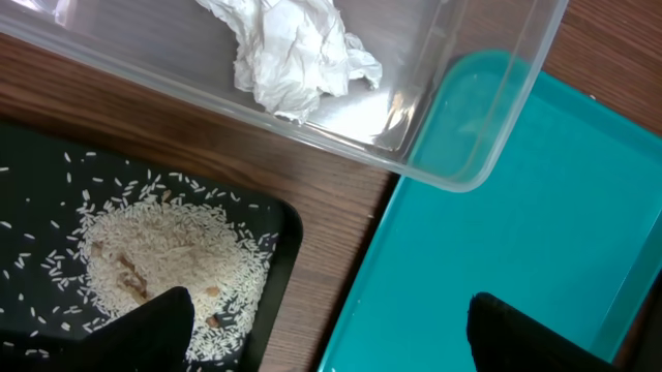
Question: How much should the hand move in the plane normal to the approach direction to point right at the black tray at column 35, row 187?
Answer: 20.2 cm left, 2.8 cm down

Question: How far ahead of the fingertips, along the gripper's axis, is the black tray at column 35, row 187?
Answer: ~13.2 cm

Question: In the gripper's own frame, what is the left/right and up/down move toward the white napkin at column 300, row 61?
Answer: 1.9 cm left, 5.0 cm up

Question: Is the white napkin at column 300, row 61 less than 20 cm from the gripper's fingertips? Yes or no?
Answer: yes

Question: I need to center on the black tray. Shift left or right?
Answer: left

